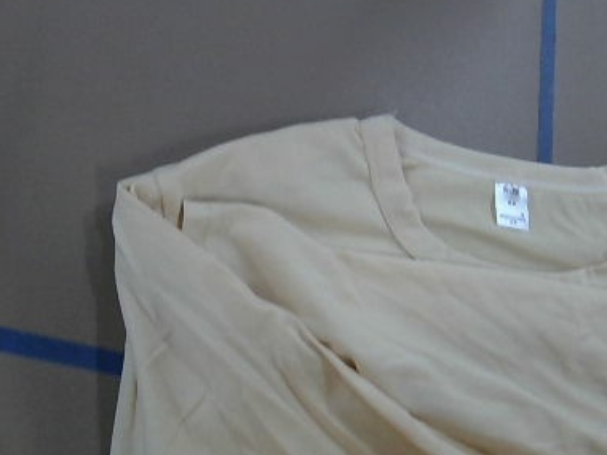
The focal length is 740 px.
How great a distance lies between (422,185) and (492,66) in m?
0.10

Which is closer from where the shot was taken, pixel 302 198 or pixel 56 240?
pixel 56 240

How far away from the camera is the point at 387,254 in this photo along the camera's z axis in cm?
37.9

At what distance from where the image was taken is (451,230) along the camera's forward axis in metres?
0.39

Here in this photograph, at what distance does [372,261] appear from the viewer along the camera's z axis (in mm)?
374

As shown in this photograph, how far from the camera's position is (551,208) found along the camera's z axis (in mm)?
418

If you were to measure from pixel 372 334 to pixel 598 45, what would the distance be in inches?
9.83

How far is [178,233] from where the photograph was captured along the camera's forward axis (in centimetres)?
34.2

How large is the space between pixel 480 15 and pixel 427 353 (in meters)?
0.21

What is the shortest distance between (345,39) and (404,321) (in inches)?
6.28

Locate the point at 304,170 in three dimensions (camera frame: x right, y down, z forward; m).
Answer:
(0.000, -0.029, 0.374)

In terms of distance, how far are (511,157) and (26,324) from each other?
0.27m

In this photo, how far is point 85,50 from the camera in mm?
361

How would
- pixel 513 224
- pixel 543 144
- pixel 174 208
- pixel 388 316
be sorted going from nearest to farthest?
pixel 174 208 → pixel 388 316 → pixel 513 224 → pixel 543 144

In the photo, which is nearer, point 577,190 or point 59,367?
point 59,367

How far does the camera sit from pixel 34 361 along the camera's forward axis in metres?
0.31

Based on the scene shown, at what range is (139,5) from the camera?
37.7 centimetres

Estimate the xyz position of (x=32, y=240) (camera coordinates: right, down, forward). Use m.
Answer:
(-0.121, 0.006, 0.328)

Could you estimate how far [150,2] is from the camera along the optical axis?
380 mm

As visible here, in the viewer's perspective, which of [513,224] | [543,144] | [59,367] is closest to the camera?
[59,367]

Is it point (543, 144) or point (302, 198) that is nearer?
point (302, 198)

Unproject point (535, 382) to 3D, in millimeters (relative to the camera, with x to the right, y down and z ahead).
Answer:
(117, 78, 382)

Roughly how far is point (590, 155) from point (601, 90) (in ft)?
0.15
